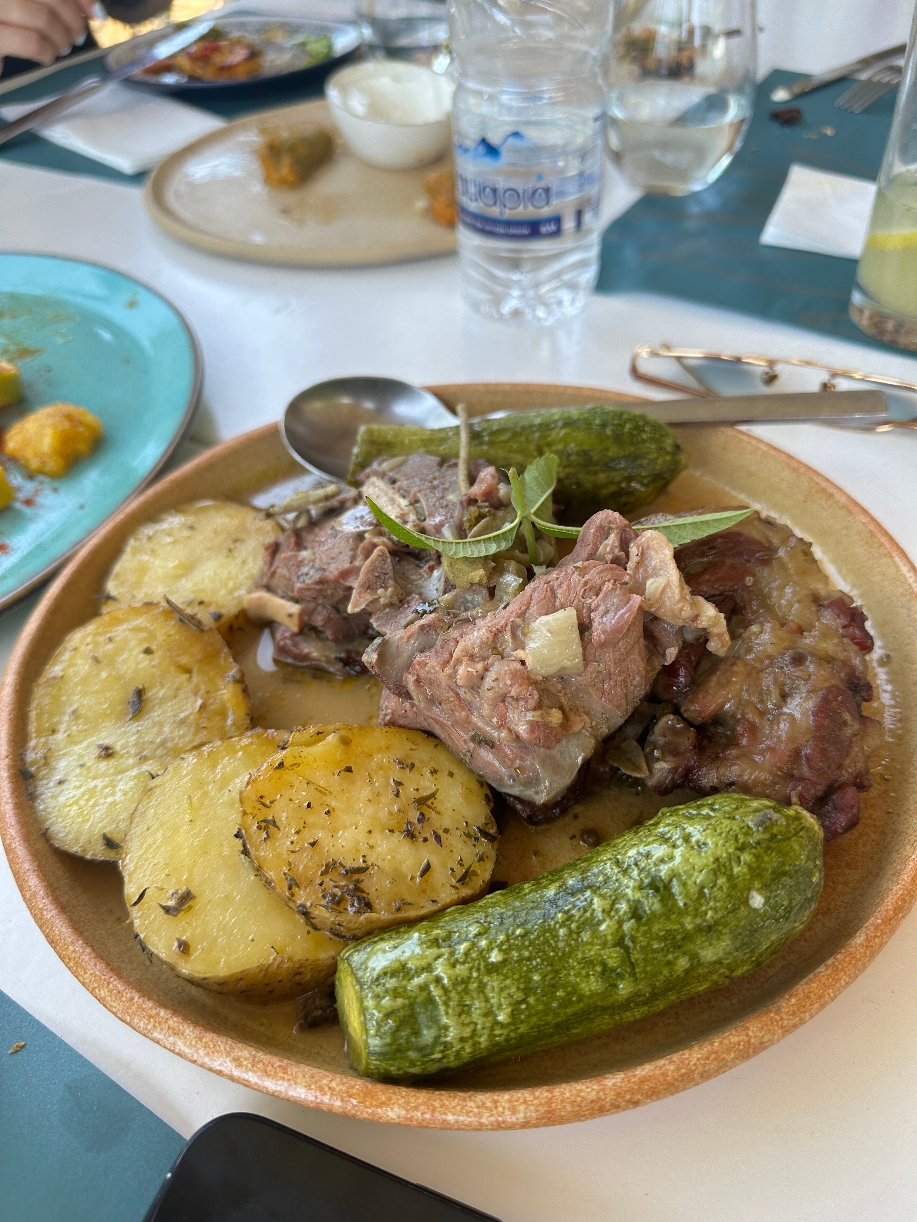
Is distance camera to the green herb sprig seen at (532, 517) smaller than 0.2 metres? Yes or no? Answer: No
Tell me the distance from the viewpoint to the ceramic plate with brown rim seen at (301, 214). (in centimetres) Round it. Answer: 63 centimetres
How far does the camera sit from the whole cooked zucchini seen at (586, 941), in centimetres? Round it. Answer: 26 centimetres
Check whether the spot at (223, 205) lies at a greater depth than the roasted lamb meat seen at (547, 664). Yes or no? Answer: Yes
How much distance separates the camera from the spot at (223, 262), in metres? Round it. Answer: 0.61 metres
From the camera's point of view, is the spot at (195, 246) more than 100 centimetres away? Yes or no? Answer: No
